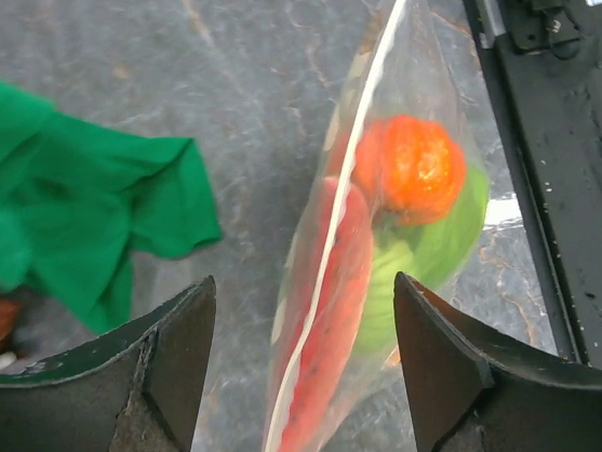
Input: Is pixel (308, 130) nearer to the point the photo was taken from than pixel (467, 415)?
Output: Nope
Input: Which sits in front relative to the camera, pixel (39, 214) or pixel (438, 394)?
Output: Of the two, pixel (39, 214) and pixel (438, 394), the one nearest the camera is pixel (438, 394).
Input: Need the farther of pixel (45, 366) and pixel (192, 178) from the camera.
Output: Seen from the camera, of pixel (45, 366) and pixel (192, 178) the further one is pixel (192, 178).
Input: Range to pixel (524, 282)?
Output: From where the picture was taken, pixel (524, 282) is about 34.9 cm away.
